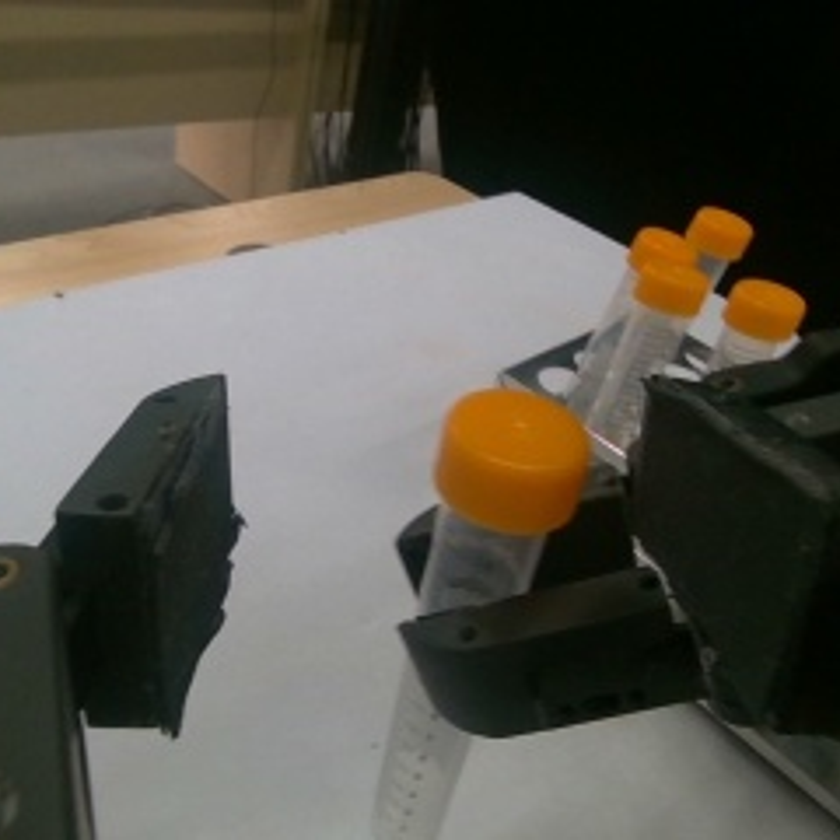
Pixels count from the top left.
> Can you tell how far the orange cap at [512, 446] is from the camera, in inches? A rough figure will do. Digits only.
4
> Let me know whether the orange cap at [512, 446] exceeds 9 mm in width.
yes
